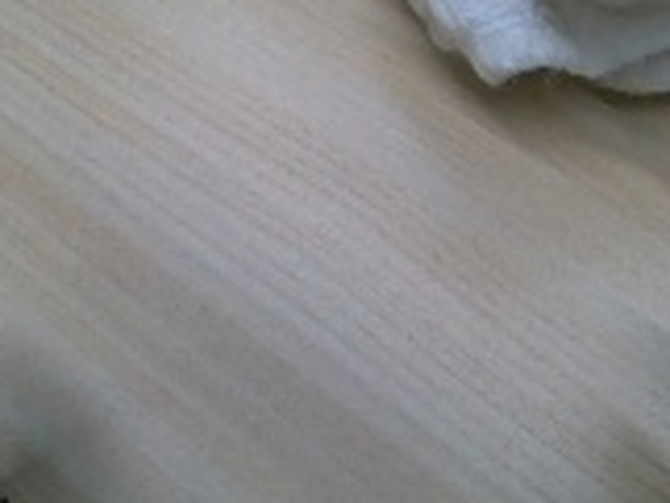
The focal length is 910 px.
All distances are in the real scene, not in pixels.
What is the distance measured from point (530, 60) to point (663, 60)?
1.9cm

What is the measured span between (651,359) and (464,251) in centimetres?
2.6

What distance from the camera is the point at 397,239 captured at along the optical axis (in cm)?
12.1

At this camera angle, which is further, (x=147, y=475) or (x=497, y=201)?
(x=497, y=201)

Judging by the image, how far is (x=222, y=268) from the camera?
0.12 meters

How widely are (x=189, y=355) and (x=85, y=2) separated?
63 millimetres

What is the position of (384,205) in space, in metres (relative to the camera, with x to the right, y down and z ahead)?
(0.006, -0.006, 0.123)

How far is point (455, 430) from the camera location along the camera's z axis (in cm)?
10.7

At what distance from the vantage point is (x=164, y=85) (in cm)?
13.1

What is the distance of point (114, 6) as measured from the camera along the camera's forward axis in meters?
0.14

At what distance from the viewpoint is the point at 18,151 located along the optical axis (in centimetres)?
12.3

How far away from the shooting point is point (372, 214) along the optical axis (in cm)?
12.2

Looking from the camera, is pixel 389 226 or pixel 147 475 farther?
pixel 389 226

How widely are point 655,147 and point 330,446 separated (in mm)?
64

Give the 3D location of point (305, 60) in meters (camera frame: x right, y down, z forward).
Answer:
(-0.005, -0.028, 0.136)

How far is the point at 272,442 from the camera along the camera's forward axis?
0.10m

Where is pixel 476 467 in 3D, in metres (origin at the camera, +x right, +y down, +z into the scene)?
(0.016, 0.025, 0.105)

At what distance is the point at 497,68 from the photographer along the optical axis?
0.384 feet

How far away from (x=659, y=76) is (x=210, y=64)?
62mm
